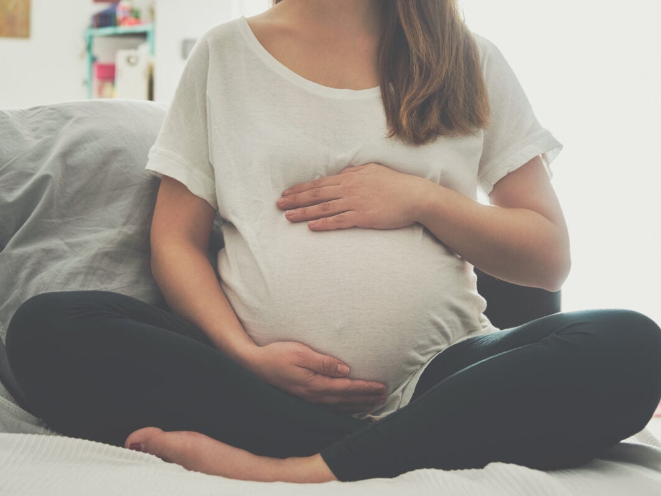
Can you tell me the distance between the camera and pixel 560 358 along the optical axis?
67 cm

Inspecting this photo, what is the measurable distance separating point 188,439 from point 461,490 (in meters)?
0.28

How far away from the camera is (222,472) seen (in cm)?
68

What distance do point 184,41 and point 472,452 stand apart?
2449 millimetres

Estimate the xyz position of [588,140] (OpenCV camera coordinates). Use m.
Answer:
(0.88, -0.37, 2.38)

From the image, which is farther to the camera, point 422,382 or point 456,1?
point 456,1

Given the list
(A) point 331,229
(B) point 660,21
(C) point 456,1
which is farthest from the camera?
(B) point 660,21

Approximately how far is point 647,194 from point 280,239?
5.75 feet

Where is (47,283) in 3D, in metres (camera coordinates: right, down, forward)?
(-0.36, 0.04, 0.88)

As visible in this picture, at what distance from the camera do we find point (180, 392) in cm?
73

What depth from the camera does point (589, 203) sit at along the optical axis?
241 cm

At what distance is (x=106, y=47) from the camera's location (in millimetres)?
3465

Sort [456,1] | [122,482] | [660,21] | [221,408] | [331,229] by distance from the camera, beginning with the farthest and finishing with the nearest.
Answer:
[660,21]
[456,1]
[331,229]
[221,408]
[122,482]

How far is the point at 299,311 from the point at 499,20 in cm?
190

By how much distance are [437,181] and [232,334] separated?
34 centimetres

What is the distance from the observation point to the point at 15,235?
0.91 m

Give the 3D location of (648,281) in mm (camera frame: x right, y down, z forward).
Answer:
(1016, 108, 2243)

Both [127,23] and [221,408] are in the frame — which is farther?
[127,23]

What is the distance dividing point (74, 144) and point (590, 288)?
1.95 m

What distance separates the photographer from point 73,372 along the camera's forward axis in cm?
72

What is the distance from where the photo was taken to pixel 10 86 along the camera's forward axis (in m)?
3.65

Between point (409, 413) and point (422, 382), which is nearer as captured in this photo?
point (409, 413)

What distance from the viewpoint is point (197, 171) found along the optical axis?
36.9 inches
